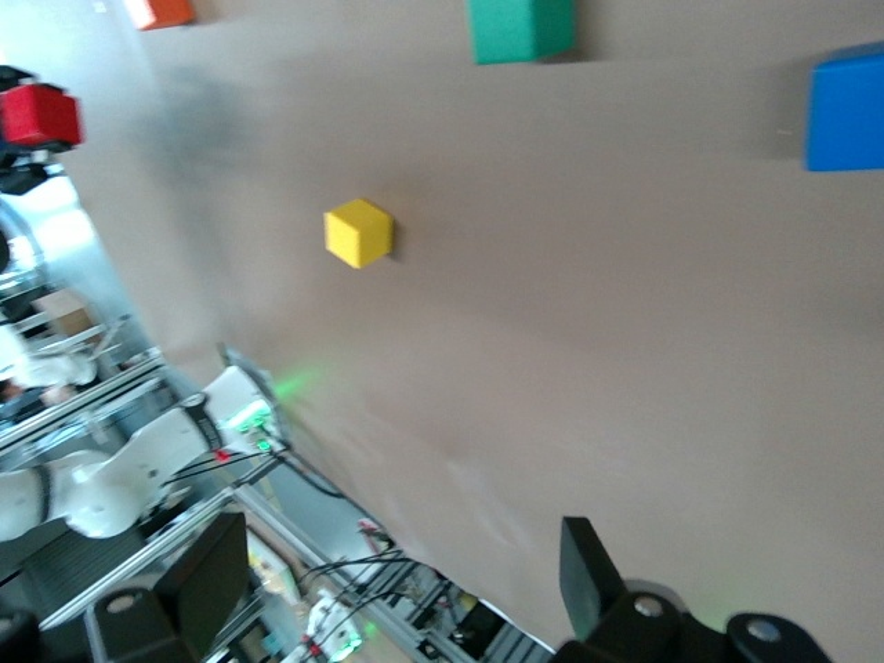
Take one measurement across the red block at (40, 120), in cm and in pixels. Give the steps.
Physical span ≈ 5.9 cm
Edge pixels: (39, 84), (41, 143)
Span in the image = √((41 - 39)² + (143 - 84)²) = 59 px
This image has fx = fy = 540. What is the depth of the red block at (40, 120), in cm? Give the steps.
Distance = focal length · physical span / span in the image = 540 · 5.9 / 59 = 54.0 cm
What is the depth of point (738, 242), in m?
0.348
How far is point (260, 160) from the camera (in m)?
0.668
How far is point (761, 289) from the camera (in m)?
0.353
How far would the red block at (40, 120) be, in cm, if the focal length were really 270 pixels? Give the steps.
Distance = focal length · physical span / span in the image = 270 · 5.9 / 59 = 27.0 cm
